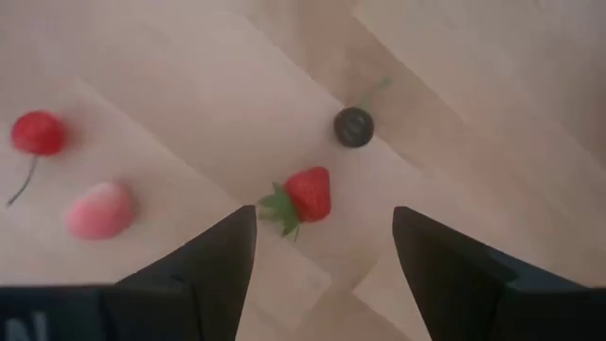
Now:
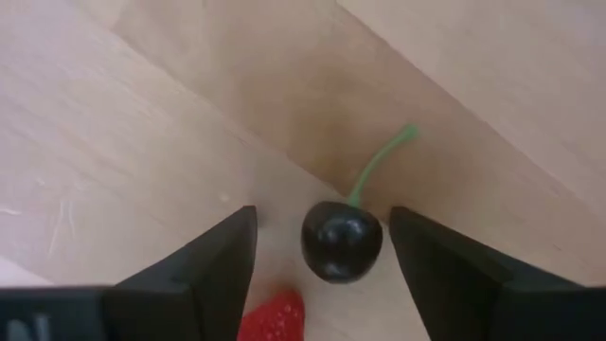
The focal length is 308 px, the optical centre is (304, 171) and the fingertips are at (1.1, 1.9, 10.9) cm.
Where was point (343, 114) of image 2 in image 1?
[356, 70]
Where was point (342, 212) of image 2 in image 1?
[355, 113]
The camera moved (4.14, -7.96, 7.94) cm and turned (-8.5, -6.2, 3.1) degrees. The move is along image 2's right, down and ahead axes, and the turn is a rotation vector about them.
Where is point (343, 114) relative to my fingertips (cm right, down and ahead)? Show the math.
Match in image 1: (356, 70)
Lens distortion: small
Corrected for the turn = (356, 70) rotated by (8.5, 6.2, -3.1) degrees = (388, 9)
Disparity in y = 9 - 114 = -105 px
Pixels from centre = 9 - 171 = -162 px
Depth = (focal length · move down - pixels from centre · move ahead) / disparity = (308 · (-7.96) - (-162) · 7.94) / (-105) = (-2451.68 - (-1286.28)) / (-105) = -1165.4 / (-105) = 11.1 cm
Right of the camera = (x - centre x) · depth / focal length = (343 - 304) · 11.1 / 308 = 1.4 cm
Down from the camera = (y - centre y) · depth / focal length = (114 - 171) · 11.1 / 308 = -2.1 cm
From the fingertips = (right, down, depth) - fingertips = (1.4, -2.1, 11.1) - (1.1, 1.9, 10.9) = (0.3, -4.0, 0.2) cm
Is that point where the fingertips would close? no
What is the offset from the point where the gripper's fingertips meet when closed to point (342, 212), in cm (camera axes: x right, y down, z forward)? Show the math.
Match in image 1: (355, 113)
Lens distortion: small
Corrected for the turn = (355, 113) rotated by (8.5, 6.2, -3.1) degrees = (388, 58)
Disparity in y = 58 - 212 = -154 px
Pixels from centre = 58 - 171 = -113 px
Depth = (focal length · move down - pixels from centre · move ahead) / disparity = (308 · (-7.96) - (-113) · 7.94) / (-154) = (-2451.68 - (-897.22)) / (-154) = -1554.46 / (-154) = 10.1 cm
Right of the camera = (x - centre x) · depth / focal length = (342 - 304) · 10.1 / 308 = 1.2 cm
Down from the camera = (y - centre y) · depth / focal length = (212 - 171) · 10.1 / 308 = 1.3 cm
From the fingertips = (right, down, depth) - fingertips = (1.2, 1.3, 10.1) - (1.1, 1.9, 10.9) = (0.1, -0.6, -0.8) cm
Is that point where the fingertips would close? yes
